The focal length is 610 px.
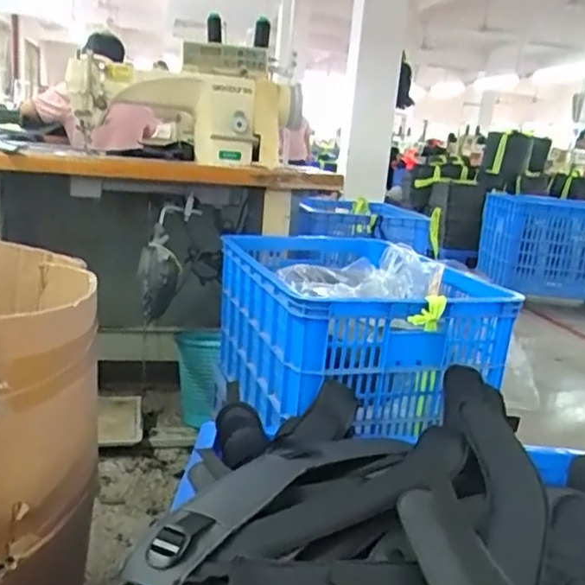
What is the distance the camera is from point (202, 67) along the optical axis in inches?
63.29

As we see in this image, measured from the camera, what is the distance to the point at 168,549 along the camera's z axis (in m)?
0.53

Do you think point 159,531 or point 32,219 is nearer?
point 159,531

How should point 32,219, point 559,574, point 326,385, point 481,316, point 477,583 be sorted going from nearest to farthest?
point 477,583 < point 559,574 < point 326,385 < point 481,316 < point 32,219

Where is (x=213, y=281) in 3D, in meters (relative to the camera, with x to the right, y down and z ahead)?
(-0.241, -0.034, 1.880)

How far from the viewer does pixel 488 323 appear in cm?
102.2

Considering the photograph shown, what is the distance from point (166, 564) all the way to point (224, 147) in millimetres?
1158

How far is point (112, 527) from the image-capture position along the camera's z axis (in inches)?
50.79

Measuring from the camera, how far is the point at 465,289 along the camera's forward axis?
1181mm

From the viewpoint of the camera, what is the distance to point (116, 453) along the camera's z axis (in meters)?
1.57

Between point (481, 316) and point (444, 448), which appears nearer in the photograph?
point (444, 448)

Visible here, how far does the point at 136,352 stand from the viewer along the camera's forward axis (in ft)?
5.89

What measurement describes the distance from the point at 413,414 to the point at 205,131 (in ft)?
2.86

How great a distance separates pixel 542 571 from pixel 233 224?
51.38 inches

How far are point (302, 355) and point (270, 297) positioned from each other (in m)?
0.18

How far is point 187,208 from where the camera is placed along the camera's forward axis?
1500mm

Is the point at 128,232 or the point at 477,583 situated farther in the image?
the point at 128,232

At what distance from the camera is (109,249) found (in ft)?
5.84

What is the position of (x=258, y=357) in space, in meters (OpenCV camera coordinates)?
(-0.063, 0.121, 1.143)

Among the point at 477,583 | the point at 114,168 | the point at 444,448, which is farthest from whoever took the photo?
the point at 114,168

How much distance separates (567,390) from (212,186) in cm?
172.9

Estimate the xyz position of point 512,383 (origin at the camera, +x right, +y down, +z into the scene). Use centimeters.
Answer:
(61.1, 25.1, 169.2)

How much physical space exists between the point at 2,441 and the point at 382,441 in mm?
473
